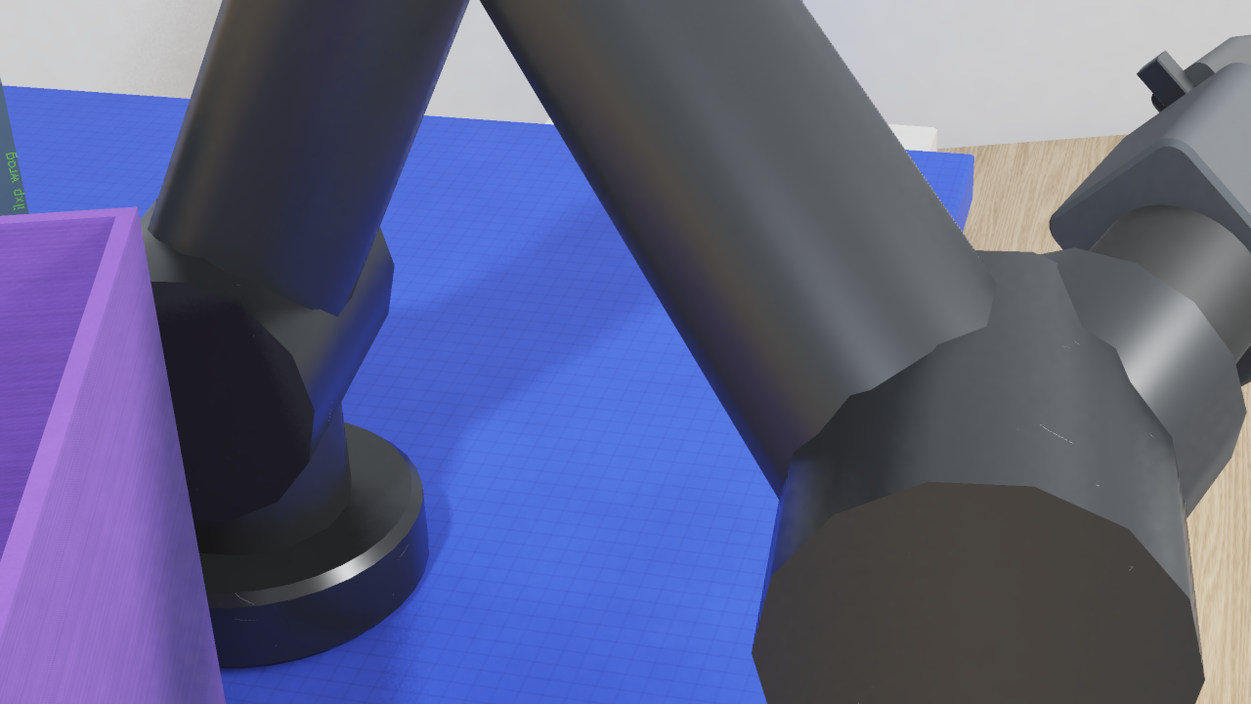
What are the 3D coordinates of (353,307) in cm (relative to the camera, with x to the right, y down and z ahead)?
(-10.1, -1.7, 78.0)

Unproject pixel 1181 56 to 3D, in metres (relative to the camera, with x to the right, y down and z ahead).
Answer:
(0.859, -0.457, 3.249)

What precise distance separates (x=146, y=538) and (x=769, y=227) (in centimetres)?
21.3

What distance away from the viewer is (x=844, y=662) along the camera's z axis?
48.0 cm

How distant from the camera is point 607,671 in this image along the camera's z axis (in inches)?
30.66

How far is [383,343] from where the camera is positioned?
39.37 inches

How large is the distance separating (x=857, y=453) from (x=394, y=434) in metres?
0.48

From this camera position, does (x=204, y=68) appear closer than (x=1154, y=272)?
No

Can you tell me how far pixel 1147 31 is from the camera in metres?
3.22

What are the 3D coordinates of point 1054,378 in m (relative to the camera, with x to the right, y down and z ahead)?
(0.100, 0.006, 0.490)

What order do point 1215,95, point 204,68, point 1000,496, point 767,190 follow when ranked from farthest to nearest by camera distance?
1. point 204,68
2. point 1215,95
3. point 767,190
4. point 1000,496

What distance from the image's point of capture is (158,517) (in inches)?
24.84

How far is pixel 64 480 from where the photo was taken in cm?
51.6

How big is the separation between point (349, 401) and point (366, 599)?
178mm

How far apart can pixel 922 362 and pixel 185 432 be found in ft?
1.11

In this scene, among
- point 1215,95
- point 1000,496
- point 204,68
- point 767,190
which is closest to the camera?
point 1000,496

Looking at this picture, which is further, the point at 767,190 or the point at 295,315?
the point at 295,315

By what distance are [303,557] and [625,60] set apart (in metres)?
0.31

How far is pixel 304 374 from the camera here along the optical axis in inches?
28.74

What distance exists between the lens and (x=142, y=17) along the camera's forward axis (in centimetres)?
307.8

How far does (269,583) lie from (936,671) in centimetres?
36.2

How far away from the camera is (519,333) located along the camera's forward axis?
39.47 inches

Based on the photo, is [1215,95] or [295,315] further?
[295,315]
